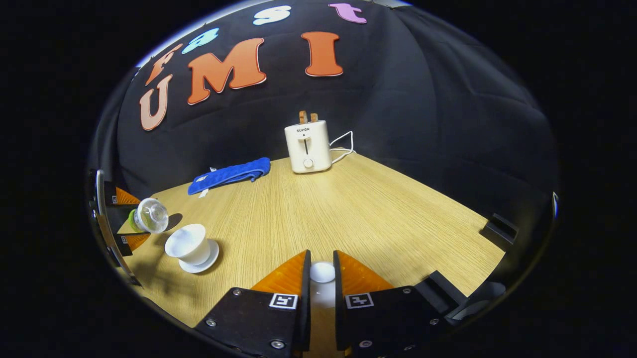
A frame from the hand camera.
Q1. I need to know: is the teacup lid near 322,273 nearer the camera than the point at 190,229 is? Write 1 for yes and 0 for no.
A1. 1

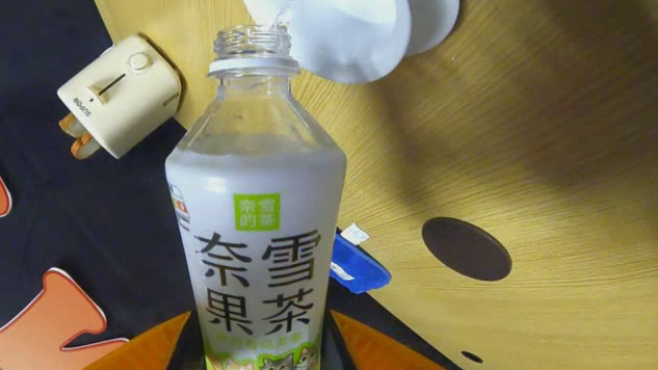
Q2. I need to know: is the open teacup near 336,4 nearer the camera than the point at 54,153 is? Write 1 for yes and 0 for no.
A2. 1

